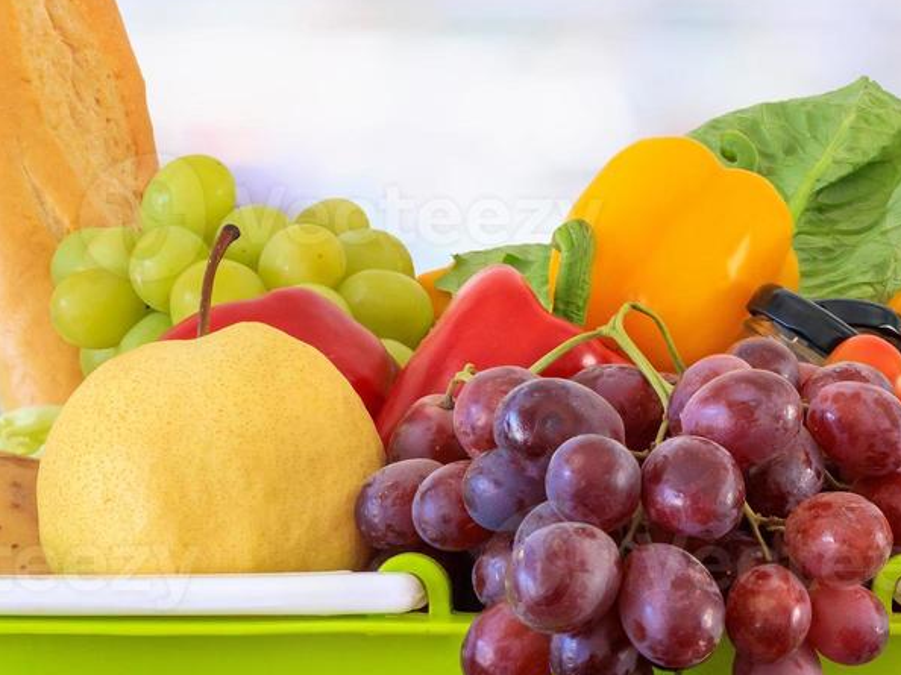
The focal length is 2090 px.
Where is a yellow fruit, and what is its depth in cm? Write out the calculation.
Location: (210, 461)
Endpoints: (38, 484), (376, 436)
Size in the image = √((376 − 38)² + (484 − 436)²) = 341 px
Actual size ≈ 7.2 cm
Distance from the camera = focal length × actual size / size in the image = 2090 × 7.2 / 341 = 44.1 cm
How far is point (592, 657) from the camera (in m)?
0.400
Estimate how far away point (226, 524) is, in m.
0.433
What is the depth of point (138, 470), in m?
0.430
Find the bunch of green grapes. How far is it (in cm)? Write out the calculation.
Location: (255, 264)
Endpoints: (52, 269), (408, 260)
Size in the image = √((408 − 52)² + (269 − 260)²) = 356 px
Actual size ≈ 10.4 cm
Distance from the camera = focal length × actual size / size in the image = 2090 × 10.4 / 356 = 61.1 cm
